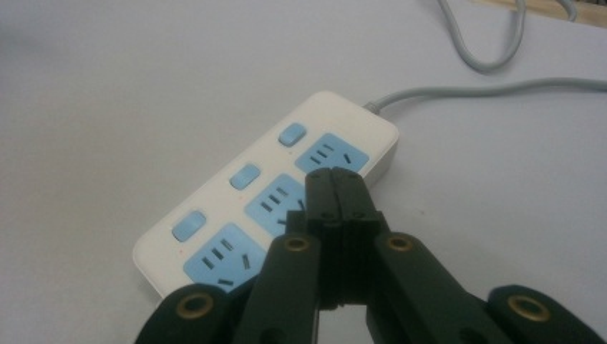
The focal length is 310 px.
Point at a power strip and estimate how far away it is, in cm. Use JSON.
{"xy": [205, 245], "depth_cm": 16.2}
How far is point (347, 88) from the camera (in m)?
0.272
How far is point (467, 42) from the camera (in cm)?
30.0
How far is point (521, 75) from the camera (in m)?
0.271
